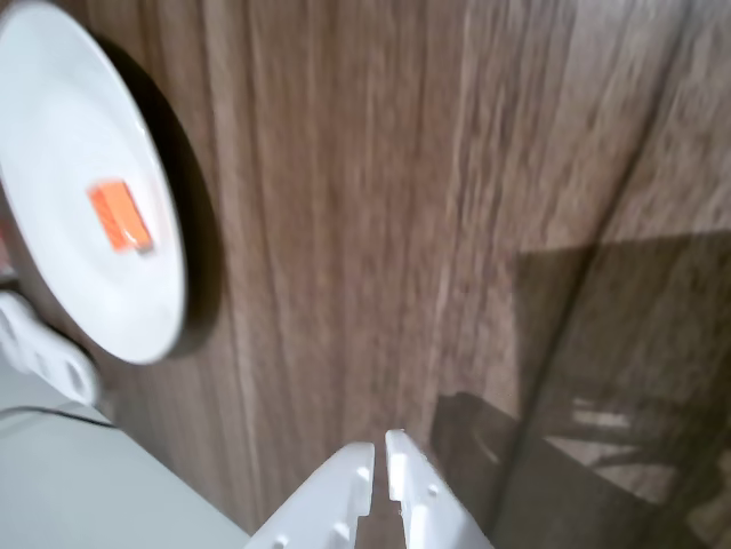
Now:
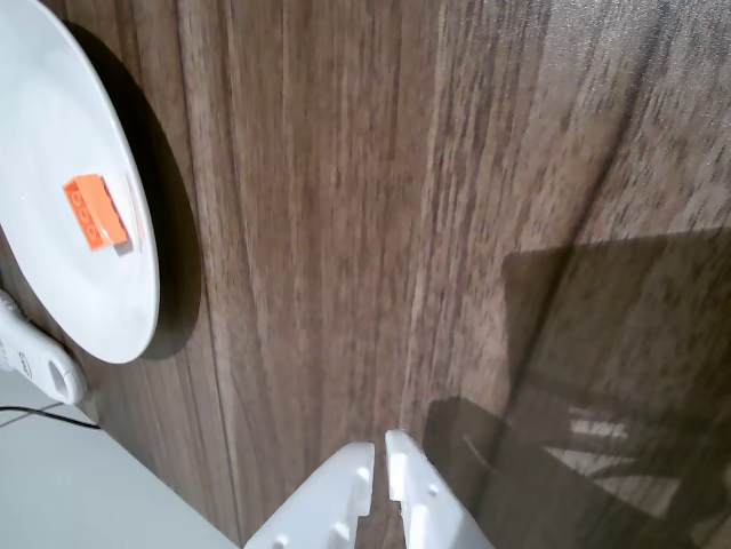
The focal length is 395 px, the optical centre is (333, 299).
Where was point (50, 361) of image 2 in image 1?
[68, 362]
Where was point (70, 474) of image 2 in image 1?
[89, 473]
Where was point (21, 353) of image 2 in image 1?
[37, 355]
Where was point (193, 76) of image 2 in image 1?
[217, 80]
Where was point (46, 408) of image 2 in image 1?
[63, 408]
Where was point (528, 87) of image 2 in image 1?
[554, 87]
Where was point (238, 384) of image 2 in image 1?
[259, 381]
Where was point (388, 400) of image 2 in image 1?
[412, 394]
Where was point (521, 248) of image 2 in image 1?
[547, 242]
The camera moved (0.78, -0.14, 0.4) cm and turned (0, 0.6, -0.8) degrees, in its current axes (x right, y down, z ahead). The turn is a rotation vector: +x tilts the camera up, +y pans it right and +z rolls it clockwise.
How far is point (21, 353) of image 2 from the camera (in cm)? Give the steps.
Match in image 1: (37, 355)
Lens distortion: small
Without the rotation = (37, 355) rotated by (0, -0.6, 0.8) degrees = (30, 351)
Shift in x = 30 - 21 = 9 px, too small to triangulate
Depth by eye: about 37.3 cm
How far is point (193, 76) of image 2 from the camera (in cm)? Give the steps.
Match in image 1: (217, 80)
Lens distortion: small
Without the rotation = (217, 80) rotated by (0, -0.6, 0.8) degrees = (216, 78)
Shift in x = 216 - 193 = 23 px
Pixels from centre = 216 - 333 = -117 px
Depth = (focal length * move right - pixels from centre * move ahead) / shift = (395 * 0.78 - (-117) * 0.4) / 23 = (308.1 - (-46.8)) / 23 = 354.9 / 23 = 15.4 cm
